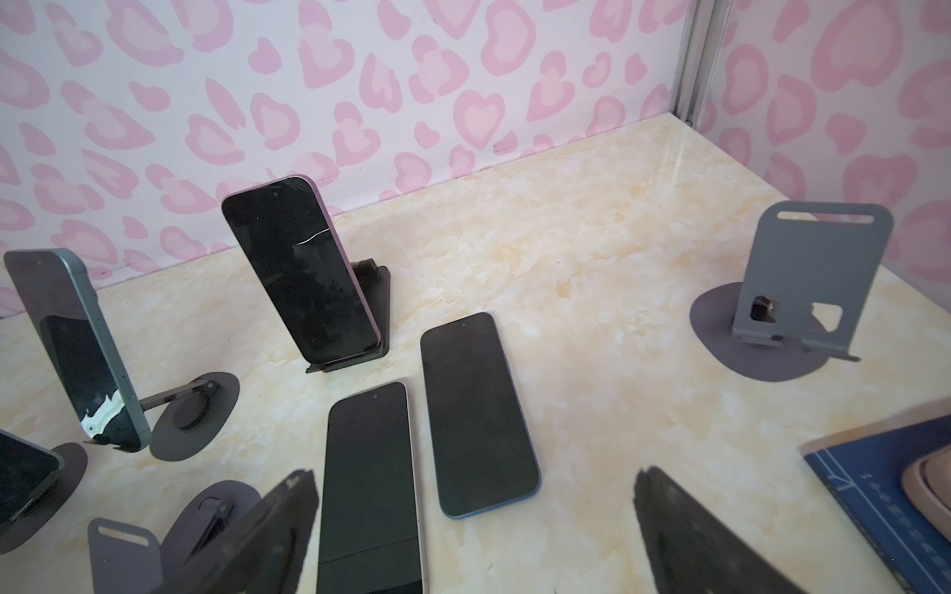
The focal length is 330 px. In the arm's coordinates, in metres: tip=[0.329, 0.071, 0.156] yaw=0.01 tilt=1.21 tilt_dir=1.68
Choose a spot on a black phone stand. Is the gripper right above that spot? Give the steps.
Black phone stand: at (371, 275)
Spot straight below the gripper: (527, 556)
Offset right in the image: about -0.145 m
Offset up in the image: about 0.241 m
Image right, in the arm's axes = (cos(yaw), sin(yaw)) = (cos(0.01), sin(0.01)) = (1.000, 0.010)
Image up, in the arm's axes = (-sin(yaw), cos(yaw)) = (-0.010, 1.000)
Move = offset right * image right + offset up * image up = -0.145 * (1.000, 0.010) + 0.241 * (-0.010, 1.000) = (-0.147, 0.240) m
New position = tip + move = (0.329, 0.071) + (-0.147, 0.240) = (0.182, 0.311) m
Distance to move = sqrt((-0.147)^2 + 0.240^2) = 0.281 m
Lined up (within 0.02 m)? 0.281 >= 0.02, so no
